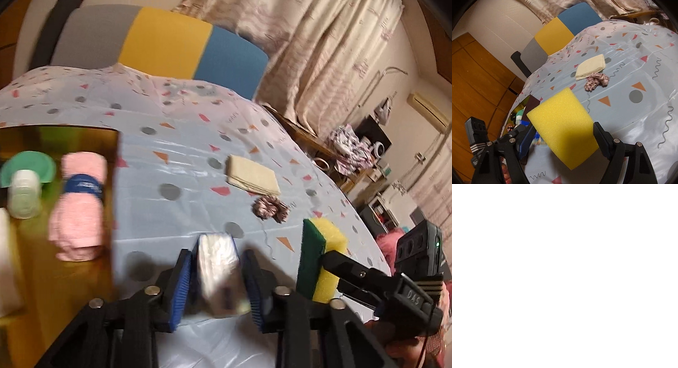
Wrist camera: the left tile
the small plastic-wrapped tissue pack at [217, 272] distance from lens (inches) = 4.0
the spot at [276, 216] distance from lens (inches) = 12.8
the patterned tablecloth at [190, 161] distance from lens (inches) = 12.5
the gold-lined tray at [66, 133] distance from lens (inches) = 6.6
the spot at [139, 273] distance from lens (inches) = 5.6
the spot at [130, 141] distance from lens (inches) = 11.1
